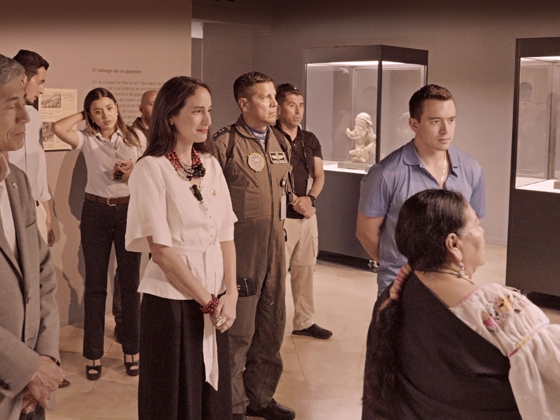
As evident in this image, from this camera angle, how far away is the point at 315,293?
5826 millimetres

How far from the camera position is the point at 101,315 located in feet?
13.1

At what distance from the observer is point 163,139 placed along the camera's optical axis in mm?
2527

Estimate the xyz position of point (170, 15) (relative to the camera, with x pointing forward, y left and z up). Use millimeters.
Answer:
(4814, 767, 1365)

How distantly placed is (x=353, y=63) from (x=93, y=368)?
3979 mm

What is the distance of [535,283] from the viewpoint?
545 centimetres

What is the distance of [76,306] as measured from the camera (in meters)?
4.93

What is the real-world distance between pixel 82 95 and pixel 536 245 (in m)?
3.62

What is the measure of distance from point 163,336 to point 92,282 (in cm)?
166

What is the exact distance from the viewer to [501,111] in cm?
768

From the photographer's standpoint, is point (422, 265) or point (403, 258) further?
point (403, 258)

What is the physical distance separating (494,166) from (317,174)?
3.65 metres

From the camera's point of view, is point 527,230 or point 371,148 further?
point 371,148

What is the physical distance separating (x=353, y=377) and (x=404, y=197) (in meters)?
1.73

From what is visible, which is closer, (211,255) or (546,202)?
(211,255)

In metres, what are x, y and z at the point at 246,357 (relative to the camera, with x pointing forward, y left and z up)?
(3.26, 0.16, -0.70)

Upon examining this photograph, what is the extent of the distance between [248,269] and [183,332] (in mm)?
739

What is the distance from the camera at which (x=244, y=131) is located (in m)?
3.21

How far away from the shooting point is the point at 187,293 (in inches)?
96.4

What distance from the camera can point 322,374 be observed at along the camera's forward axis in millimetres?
4046

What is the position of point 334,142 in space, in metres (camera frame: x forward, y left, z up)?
(6.97, -0.56, 0.69)

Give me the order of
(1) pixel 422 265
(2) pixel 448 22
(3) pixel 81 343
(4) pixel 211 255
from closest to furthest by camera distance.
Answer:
(1) pixel 422 265 → (4) pixel 211 255 → (3) pixel 81 343 → (2) pixel 448 22

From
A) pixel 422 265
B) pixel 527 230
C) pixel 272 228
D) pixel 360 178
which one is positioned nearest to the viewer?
pixel 422 265
